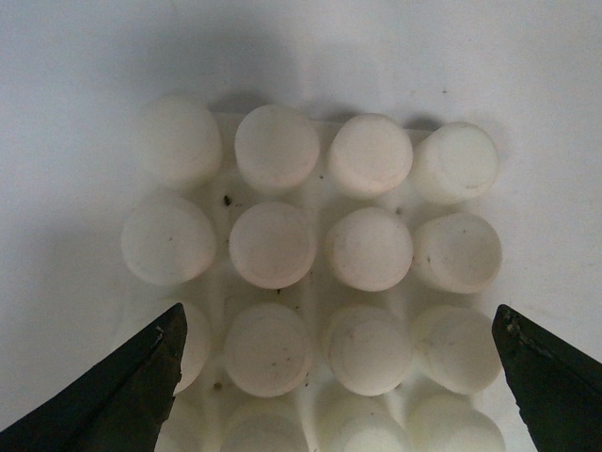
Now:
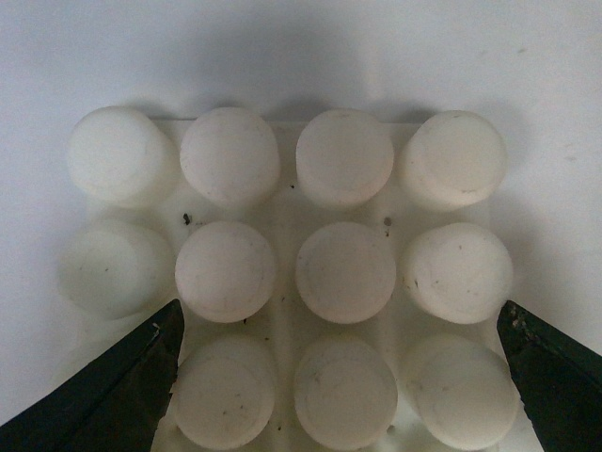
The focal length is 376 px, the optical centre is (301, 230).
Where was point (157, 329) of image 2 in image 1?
on the gripper
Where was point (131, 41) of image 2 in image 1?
out of view
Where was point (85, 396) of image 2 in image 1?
on the gripper
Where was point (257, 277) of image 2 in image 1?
moved
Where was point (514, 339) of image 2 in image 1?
on the gripper
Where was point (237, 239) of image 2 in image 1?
moved
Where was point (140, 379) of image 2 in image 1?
on the gripper
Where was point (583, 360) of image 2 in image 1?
on the gripper
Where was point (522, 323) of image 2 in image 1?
on the gripper
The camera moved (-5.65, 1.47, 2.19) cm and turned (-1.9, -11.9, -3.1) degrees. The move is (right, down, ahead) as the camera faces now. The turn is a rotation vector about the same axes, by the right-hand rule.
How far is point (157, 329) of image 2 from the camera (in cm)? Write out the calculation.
Same point in image 1: it moves with the camera, so can't triangulate
Depth by eye: about 8.6 cm
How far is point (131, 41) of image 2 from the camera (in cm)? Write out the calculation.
Same point in image 1: out of view, so can't triangulate
Depth by eye: about 13.3 cm
